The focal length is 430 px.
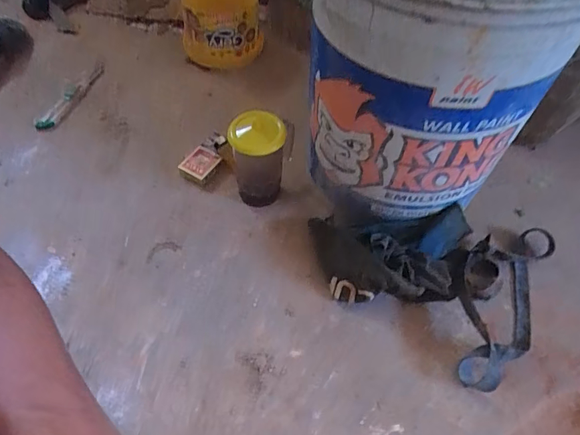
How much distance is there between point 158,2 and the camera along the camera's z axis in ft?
3.354

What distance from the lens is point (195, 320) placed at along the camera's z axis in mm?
551

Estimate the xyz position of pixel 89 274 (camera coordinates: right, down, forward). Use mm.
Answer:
(-279, 79, 580)

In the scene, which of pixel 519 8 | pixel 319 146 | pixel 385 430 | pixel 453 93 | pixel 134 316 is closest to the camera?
pixel 519 8

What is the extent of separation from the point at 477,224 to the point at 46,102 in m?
0.814

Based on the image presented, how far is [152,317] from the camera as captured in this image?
0.546 m

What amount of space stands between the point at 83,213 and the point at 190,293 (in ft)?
0.779

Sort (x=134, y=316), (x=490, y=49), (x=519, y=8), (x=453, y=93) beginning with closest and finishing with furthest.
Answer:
(x=519, y=8)
(x=490, y=49)
(x=453, y=93)
(x=134, y=316)

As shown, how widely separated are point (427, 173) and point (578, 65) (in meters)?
0.272

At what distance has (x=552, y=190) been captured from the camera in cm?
71.5

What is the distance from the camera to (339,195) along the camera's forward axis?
23.85 inches

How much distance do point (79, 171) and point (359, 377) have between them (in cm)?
55.2

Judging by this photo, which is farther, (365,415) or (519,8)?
(365,415)

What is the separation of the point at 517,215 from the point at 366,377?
1.180 ft

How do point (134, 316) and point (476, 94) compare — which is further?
point (134, 316)

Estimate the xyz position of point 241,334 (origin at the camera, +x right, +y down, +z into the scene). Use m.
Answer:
(-0.062, 0.148, 0.540)

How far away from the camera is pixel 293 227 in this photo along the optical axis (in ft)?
2.117

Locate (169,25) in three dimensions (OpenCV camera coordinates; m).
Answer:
(-0.288, -0.457, 1.004)

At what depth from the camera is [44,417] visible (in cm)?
20.4

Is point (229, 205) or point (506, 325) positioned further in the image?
point (229, 205)

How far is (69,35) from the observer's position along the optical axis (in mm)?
971

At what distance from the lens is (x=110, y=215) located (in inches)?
25.47

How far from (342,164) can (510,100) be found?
0.204 metres
